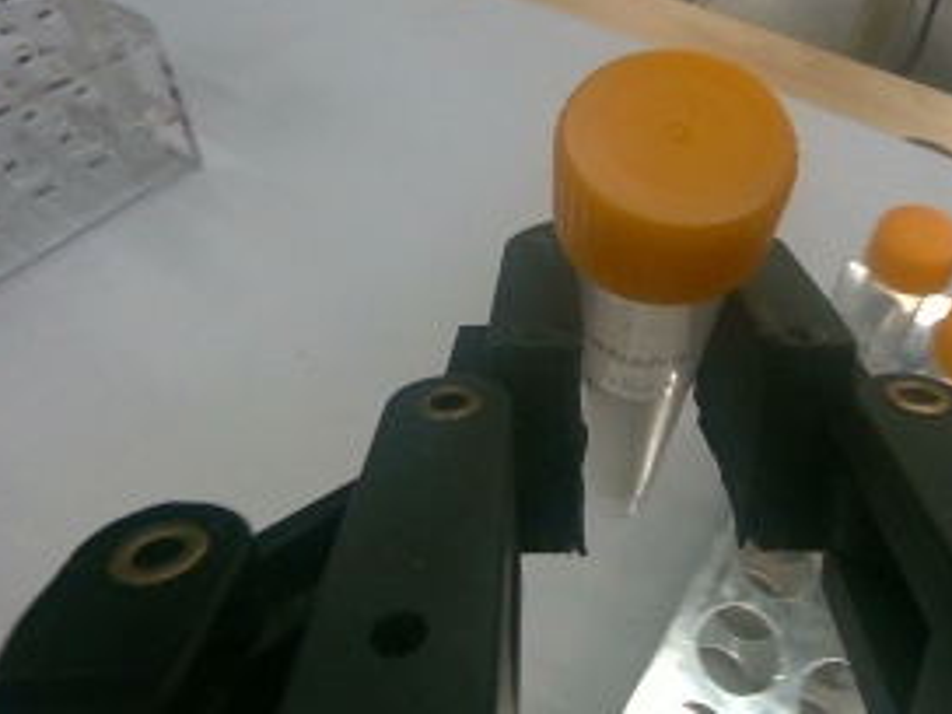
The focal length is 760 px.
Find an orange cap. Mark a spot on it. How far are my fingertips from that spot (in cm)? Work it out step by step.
Where the fingertips would meet: pixel (642, 352), depth ≈ 11.2 cm
Orange cap: pixel (673, 134), depth ≈ 7.6 cm
Forward = object depth - fingertip depth = 7.6 - 11.2 = -3.6 cm
Right of the fingertips ≈ 0.0 cm
Down from the fingertips ≈ -2.4 cm
Total distance = sqrt(forward^2 + right^2 + down^2) = sqrt((-3.6)^2 + 0.0^2 + (-2.4)^2) = 4.3 cm
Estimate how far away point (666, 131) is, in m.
0.077
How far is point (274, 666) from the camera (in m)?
0.063
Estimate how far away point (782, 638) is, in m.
0.165
